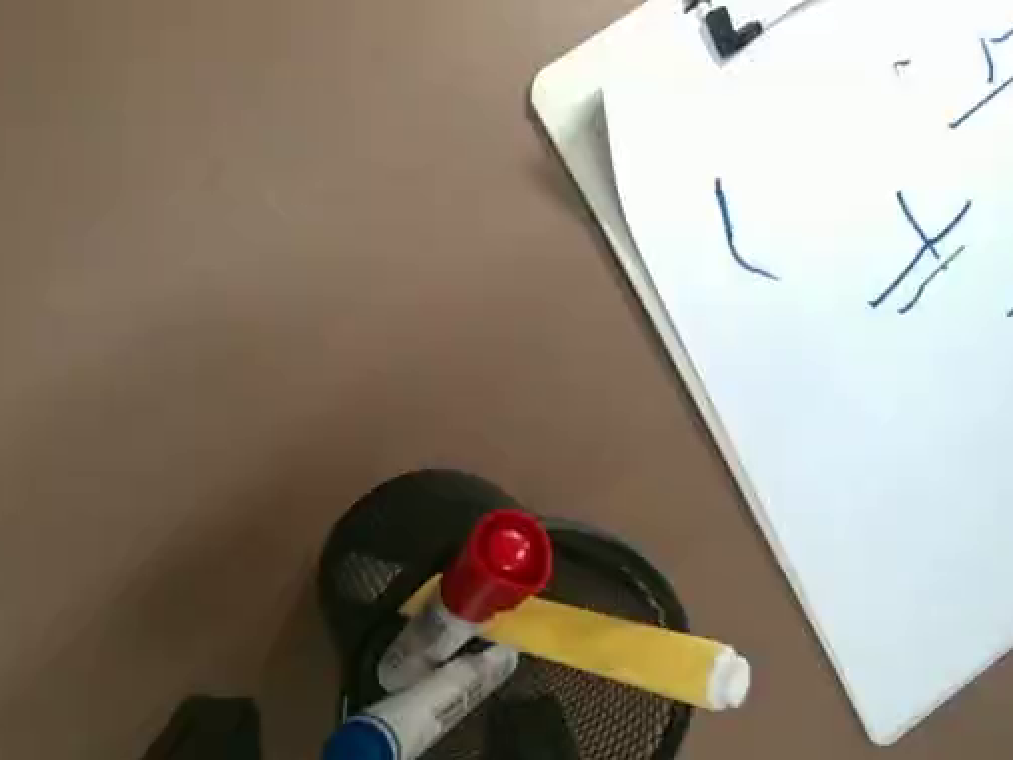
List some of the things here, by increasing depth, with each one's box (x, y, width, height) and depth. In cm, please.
- red capped marker: [377, 511, 175, 181]; 14.2 cm
- yellow marker: [401, 576, 349, 134]; 17.2 cm

